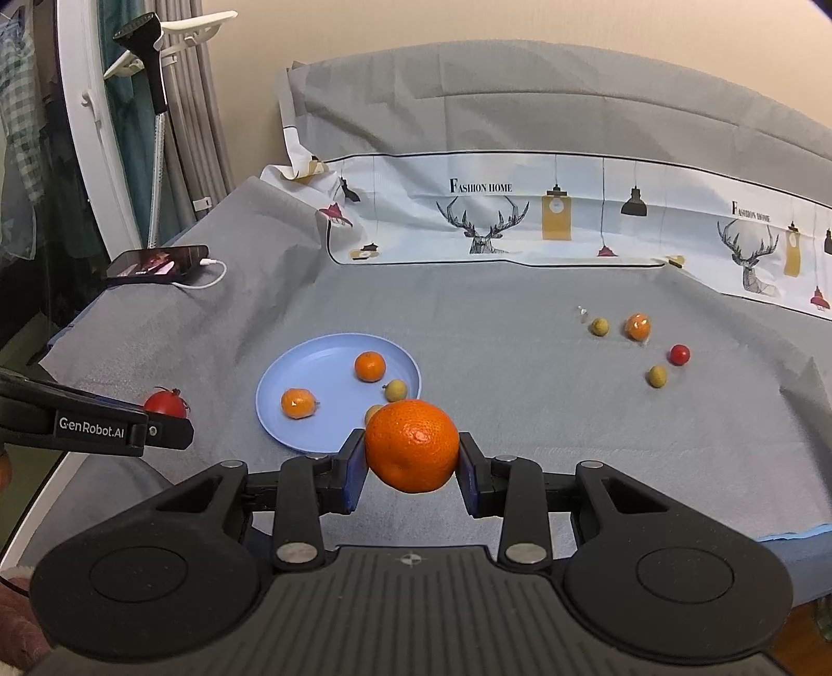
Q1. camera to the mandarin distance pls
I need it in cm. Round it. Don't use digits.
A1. twelve centimetres

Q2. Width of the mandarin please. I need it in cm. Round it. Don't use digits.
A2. three centimetres

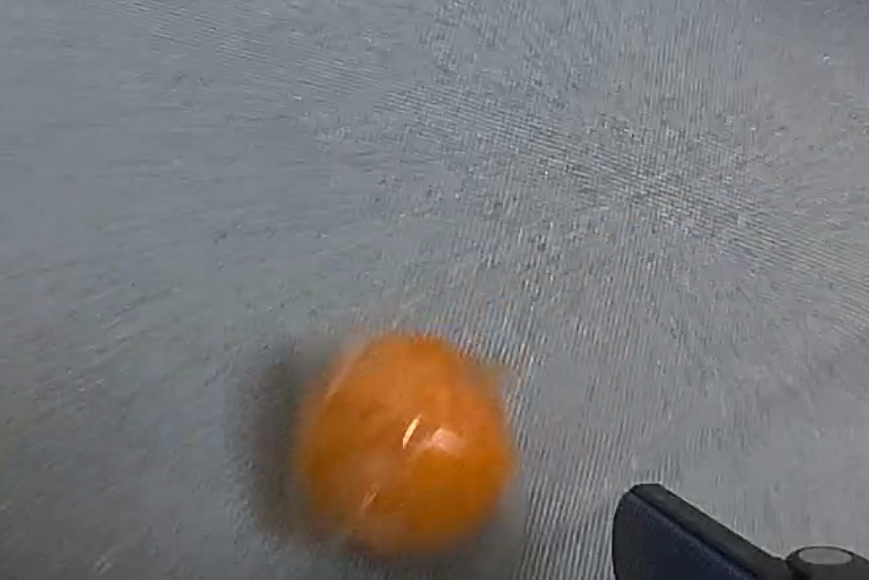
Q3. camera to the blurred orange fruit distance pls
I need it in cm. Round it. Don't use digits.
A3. fifteen centimetres

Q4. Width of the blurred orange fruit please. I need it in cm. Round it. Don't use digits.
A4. four centimetres

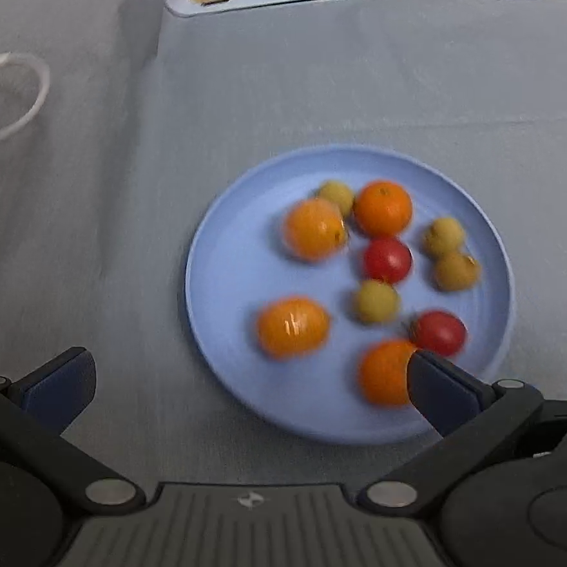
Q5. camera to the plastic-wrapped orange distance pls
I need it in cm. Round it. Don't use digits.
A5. twenty-eight centimetres

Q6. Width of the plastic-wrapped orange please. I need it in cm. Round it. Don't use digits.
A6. four centimetres

